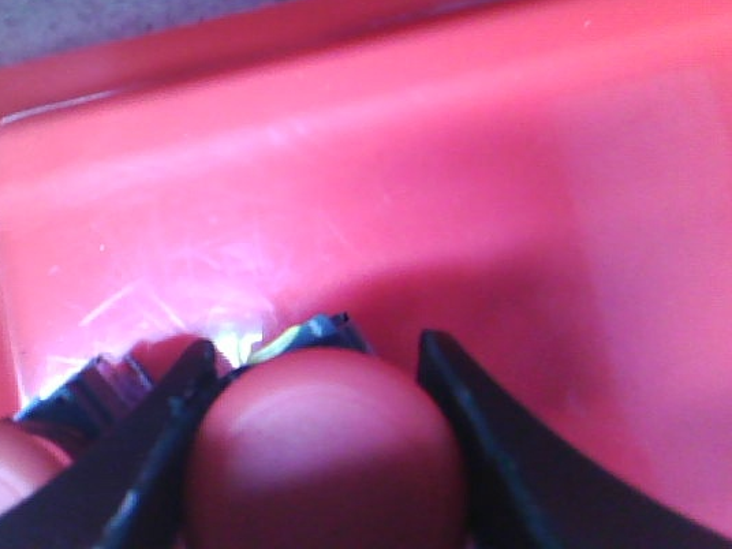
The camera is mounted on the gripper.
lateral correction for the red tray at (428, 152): right
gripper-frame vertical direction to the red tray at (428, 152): up
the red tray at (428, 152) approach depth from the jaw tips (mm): 74
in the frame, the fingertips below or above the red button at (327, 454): above
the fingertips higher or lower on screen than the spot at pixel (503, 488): higher
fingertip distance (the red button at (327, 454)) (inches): 1.4
